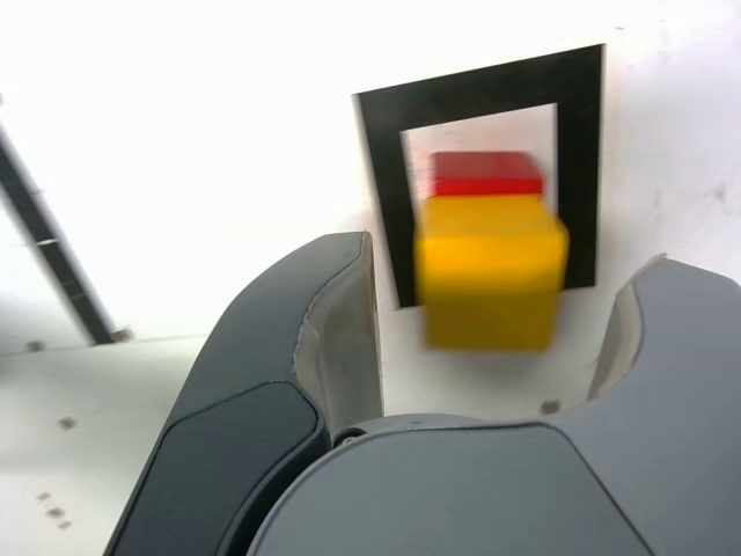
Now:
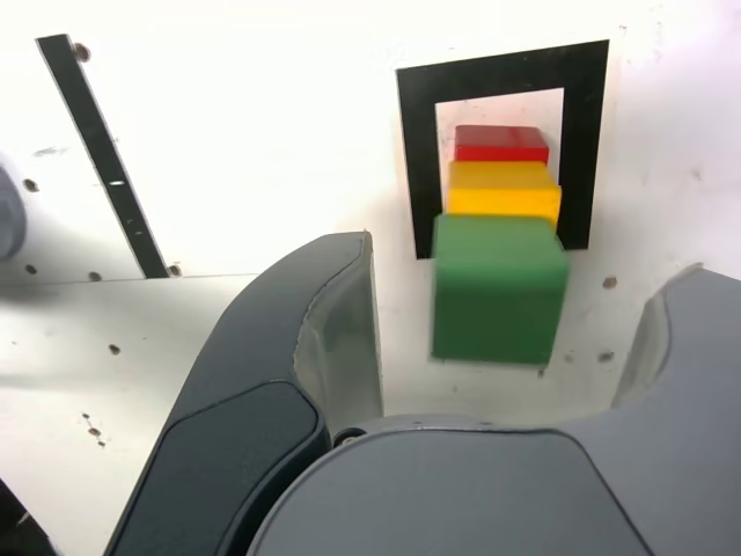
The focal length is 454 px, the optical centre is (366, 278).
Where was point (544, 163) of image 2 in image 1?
[538, 191]
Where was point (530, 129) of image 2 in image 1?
[518, 153]
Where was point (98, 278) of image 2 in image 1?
[39, 348]
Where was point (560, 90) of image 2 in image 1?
[552, 106]
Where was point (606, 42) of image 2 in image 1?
[599, 46]
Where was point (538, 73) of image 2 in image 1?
[524, 87]
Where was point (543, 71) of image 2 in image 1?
[529, 85]
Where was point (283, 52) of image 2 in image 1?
[222, 82]
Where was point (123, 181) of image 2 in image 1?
[55, 238]
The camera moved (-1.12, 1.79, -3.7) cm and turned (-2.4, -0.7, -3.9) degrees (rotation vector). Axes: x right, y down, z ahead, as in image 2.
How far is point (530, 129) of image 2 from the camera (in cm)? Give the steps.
Same point in image 1: (518, 153)
Lens distortion: small
Without the rotation = (518, 153) rotated by (2.4, 0.7, 3.9) degrees = (535, 143)
Disparity in y = 143 − 129 = 14 px
Pixels from centre = 143 − 278 = -135 px
Depth = (focal length × move down − pixels from centre × move ahead) ÷ disparity = (454 × 1.79 − (-135) × (-3.7)) ÷ 14 = (812.66 − 499.5) ÷ 14 = 313.16 ÷ 14 = 22.4 cm
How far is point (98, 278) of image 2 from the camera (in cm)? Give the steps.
Same point in image 1: (39, 348)
Lens distortion: small
Without the rotation = (39, 348) rotated by (2.4, 0.7, 3.9) degrees = (45, 306)
Disparity in x = 45 − 98 = -53 px
Pixels from centre = 45 − 366 = -321 px
Depth = (focal length × move right − pixels from centre × move ahead) ÷ disparity = (454 × (-1.12) − (-321) × (-3.7)) ÷ (-53) = (-508.48 − 1187.7) ÷ (-53) = -1696.18 ÷ (-53) = 32.0 cm
